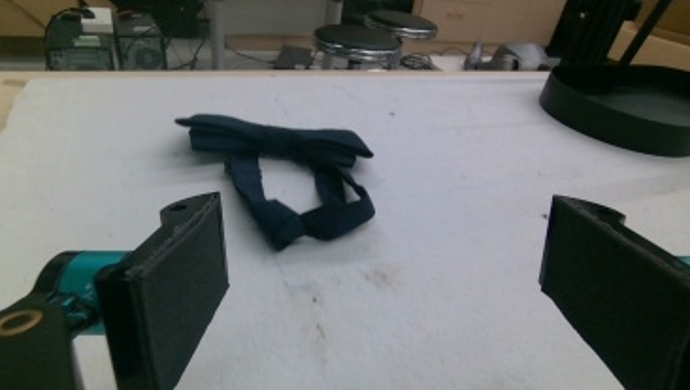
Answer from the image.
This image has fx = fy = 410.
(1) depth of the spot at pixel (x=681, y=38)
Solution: 190.5 centimetres
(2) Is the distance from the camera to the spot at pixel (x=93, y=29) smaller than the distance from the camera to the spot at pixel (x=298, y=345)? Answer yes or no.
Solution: no
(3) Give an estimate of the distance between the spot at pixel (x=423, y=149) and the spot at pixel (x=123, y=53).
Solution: 144.2 centimetres
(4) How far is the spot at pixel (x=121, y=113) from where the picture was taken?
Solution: 29.2 centimetres
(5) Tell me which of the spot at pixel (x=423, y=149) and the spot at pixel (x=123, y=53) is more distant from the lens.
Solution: the spot at pixel (x=123, y=53)
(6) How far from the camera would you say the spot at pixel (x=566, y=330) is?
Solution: 18.2 centimetres
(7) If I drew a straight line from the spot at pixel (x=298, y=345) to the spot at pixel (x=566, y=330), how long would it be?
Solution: 12.0 centimetres
